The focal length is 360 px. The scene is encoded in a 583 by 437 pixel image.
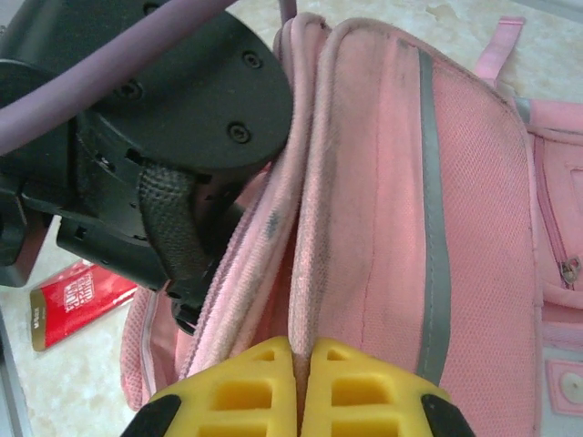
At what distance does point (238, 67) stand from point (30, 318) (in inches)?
17.09

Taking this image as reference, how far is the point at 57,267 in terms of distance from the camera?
1.373 feet

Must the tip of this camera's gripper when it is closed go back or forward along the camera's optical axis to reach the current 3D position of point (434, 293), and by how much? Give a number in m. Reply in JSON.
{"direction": "forward", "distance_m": 0.039}

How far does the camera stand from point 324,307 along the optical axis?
99 millimetres

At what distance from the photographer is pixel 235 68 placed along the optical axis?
0.096 m

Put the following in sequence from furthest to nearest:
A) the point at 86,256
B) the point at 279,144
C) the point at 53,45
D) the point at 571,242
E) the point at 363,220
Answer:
the point at 571,242 > the point at 86,256 > the point at 363,220 > the point at 279,144 > the point at 53,45

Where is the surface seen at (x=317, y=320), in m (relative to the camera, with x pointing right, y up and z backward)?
(0.006, -0.024, -0.089)

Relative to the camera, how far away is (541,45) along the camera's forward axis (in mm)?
390

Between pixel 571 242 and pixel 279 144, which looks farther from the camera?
pixel 571 242

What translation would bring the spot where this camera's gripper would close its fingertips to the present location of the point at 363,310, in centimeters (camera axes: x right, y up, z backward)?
(2.2, 0.7, -2.0)

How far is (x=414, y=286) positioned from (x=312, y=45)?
93mm

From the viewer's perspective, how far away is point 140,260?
5.74 inches

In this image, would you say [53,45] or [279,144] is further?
[279,144]

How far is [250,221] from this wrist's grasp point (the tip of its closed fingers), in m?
0.038

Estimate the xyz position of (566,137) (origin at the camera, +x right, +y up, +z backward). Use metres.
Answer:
(0.240, 0.075, -0.310)

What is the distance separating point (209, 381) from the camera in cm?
6.9

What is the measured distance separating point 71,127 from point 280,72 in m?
0.057

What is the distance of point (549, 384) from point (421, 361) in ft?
0.630

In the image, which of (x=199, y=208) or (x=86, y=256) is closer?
(x=199, y=208)

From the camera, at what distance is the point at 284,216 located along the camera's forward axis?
0.312 ft

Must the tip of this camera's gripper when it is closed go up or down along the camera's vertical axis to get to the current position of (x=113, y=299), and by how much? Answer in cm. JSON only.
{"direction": "down", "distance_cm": 4.7}

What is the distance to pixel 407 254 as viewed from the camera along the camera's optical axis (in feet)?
0.427

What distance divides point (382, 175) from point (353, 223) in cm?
2.7

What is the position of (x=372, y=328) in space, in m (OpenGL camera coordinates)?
(0.026, -0.034, -0.114)

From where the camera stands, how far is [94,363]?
351 mm

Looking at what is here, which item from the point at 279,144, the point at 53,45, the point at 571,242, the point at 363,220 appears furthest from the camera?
the point at 571,242

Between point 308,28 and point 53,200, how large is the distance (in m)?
0.102
